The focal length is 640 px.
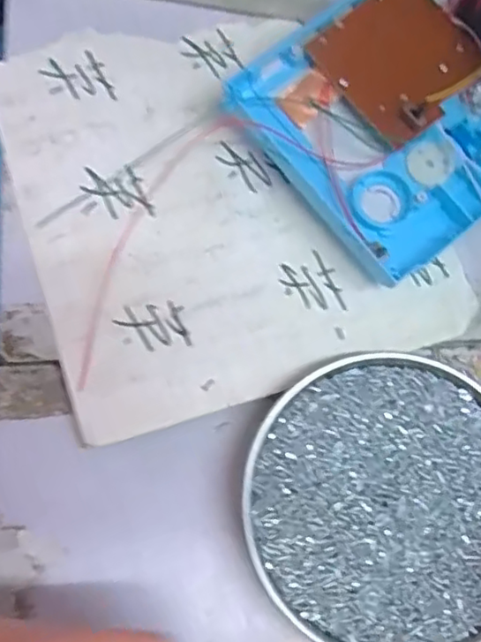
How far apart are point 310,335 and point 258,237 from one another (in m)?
0.06

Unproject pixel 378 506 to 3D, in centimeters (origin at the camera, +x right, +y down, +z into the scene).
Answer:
(6.4, 8.7, 29.0)

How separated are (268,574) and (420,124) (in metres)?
0.23

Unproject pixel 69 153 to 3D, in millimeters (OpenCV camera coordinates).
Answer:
(-90, -88, 343)

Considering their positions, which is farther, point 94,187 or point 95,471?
point 94,187

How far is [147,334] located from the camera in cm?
31.4

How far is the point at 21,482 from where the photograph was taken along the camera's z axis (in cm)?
29.8

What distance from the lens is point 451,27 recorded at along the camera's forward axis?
0.34 meters

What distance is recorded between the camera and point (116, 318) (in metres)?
0.32

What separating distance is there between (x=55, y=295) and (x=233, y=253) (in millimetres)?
92

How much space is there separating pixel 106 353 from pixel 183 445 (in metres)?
0.06

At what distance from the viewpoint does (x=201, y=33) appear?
1.226ft

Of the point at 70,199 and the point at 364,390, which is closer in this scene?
the point at 364,390

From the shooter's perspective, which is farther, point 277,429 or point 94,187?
point 94,187

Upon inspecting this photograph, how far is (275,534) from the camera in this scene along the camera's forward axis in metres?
0.28

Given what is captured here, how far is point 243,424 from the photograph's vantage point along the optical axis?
0.31m

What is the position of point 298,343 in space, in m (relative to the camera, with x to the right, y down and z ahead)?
(0.029, 0.011, 0.316)

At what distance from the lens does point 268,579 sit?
27.7 centimetres

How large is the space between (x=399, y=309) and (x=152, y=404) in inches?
5.27

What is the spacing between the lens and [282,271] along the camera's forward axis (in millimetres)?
332

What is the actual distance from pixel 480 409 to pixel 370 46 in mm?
194
